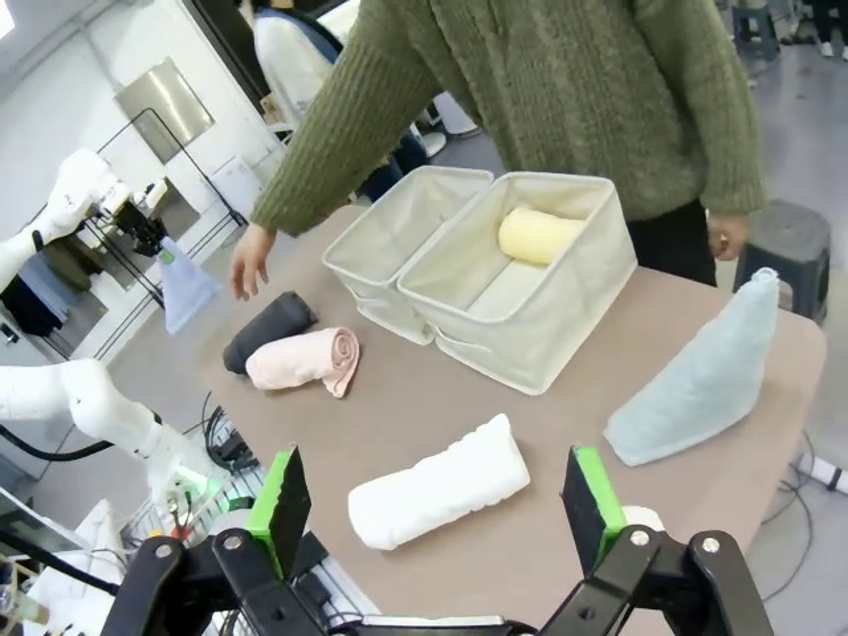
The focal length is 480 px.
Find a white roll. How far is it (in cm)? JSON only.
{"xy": [481, 469], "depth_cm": 50.1}
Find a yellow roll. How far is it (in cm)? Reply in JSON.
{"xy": [534, 237], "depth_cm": 71.2}
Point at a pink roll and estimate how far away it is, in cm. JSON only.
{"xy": [325, 357], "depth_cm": 76.6}
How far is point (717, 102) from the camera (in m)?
0.465
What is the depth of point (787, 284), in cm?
110.0
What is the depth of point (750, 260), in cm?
117.6
